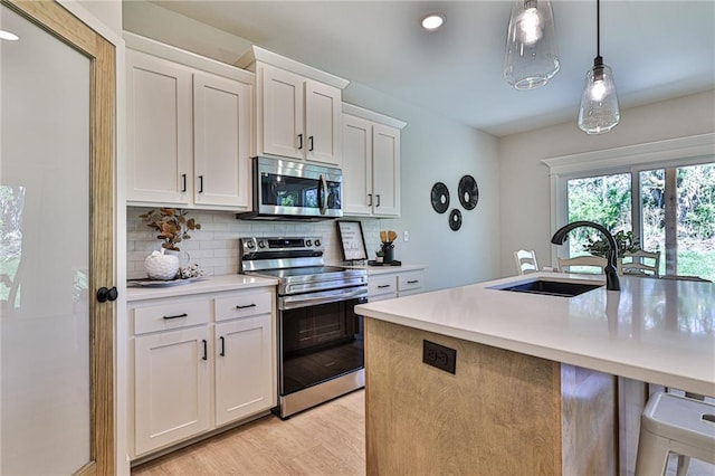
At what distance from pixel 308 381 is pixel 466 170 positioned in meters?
3.65

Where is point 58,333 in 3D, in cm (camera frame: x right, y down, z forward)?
(-118, 38, 141)

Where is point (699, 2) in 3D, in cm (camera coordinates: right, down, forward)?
(229, -157, 240)

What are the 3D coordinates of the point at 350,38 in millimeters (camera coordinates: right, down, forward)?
(-56, -1540, 2775)

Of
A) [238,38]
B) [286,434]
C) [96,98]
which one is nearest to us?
[96,98]

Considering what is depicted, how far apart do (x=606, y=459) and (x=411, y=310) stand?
0.75m

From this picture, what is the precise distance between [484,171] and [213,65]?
4.07 m

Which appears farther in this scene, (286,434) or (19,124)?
(286,434)

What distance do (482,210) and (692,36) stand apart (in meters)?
2.81

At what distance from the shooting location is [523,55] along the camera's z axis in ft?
5.46

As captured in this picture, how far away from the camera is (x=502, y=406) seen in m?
0.97

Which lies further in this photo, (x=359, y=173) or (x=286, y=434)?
(x=359, y=173)

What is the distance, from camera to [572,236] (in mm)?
4918

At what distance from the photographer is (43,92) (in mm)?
1360

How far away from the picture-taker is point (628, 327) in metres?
0.96

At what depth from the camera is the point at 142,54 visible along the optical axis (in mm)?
2055

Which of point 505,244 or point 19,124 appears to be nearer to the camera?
point 19,124

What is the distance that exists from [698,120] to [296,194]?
4.38 m

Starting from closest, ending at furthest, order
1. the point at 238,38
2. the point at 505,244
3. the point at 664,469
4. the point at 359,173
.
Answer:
the point at 664,469 → the point at 238,38 → the point at 359,173 → the point at 505,244

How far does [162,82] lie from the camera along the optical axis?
213 cm

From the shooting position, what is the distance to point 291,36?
8.97ft

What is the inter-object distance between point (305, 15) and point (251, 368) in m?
2.37

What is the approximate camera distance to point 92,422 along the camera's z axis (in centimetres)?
155
